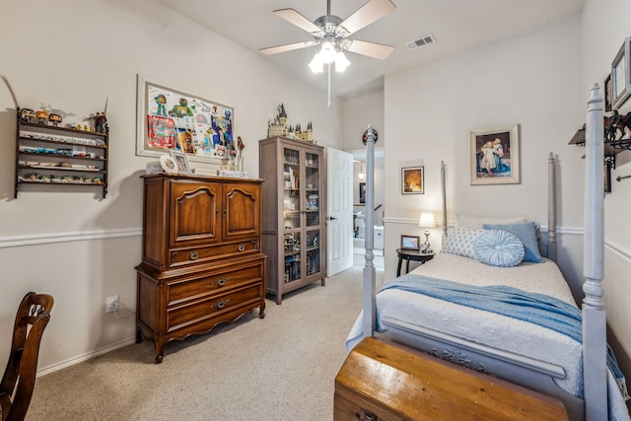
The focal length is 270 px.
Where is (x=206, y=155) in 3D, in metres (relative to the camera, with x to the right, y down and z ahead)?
(-1.18, -0.60, 2.90)

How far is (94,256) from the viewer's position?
7.13ft

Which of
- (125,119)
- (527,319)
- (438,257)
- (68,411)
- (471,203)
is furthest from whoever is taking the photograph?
(471,203)

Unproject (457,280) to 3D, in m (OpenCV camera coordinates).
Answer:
(1.06, 0.52, 2.00)

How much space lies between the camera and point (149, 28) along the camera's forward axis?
2.47 meters

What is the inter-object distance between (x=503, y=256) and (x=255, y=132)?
3.02 m

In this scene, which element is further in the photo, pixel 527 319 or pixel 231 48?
pixel 231 48

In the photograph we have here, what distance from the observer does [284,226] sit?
349cm

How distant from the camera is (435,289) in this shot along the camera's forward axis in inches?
64.2

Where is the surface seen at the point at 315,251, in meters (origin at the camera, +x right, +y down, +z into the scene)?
(0.01, 0.61, 3.97)

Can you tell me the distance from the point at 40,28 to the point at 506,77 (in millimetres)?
4422

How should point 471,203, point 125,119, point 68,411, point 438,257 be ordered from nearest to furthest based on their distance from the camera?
1. point 68,411
2. point 125,119
3. point 438,257
4. point 471,203

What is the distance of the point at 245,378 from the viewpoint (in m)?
1.91

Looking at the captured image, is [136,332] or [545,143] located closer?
[136,332]

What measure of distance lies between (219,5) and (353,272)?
3.97 m

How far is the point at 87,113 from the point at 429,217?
3611 mm

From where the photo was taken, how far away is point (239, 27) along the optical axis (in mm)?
2895

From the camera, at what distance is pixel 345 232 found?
4.73 m

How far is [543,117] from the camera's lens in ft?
9.84

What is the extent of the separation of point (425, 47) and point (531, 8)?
1021mm

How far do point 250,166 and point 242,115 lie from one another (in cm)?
61

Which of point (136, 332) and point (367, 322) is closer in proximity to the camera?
point (367, 322)

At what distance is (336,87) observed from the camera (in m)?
4.44
